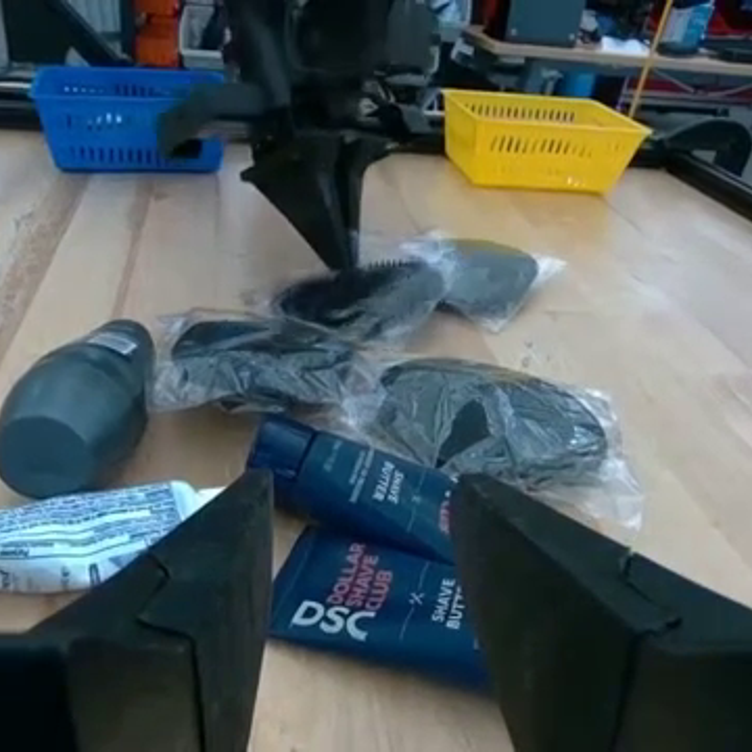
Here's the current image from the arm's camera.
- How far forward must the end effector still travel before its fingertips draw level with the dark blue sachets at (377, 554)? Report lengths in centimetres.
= 8.6
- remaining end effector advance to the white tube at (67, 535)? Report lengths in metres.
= 0.076
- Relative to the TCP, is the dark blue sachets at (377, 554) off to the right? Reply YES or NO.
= YES
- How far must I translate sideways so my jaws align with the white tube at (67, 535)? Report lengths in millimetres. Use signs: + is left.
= 77
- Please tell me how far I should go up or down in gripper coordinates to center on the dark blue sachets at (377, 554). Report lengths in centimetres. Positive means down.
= 7.0
